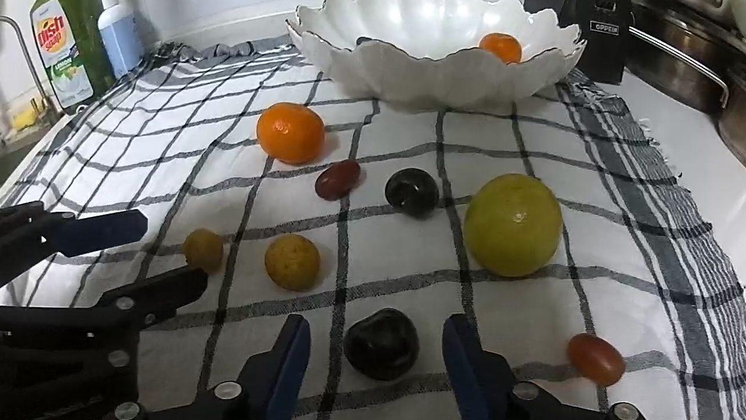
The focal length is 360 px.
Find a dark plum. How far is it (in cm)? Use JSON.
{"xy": [381, 345], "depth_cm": 12.7}
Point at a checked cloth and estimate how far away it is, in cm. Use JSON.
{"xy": [631, 268], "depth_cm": 16.1}
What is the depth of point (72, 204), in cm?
23.1
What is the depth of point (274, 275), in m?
0.160
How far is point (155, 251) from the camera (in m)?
0.188
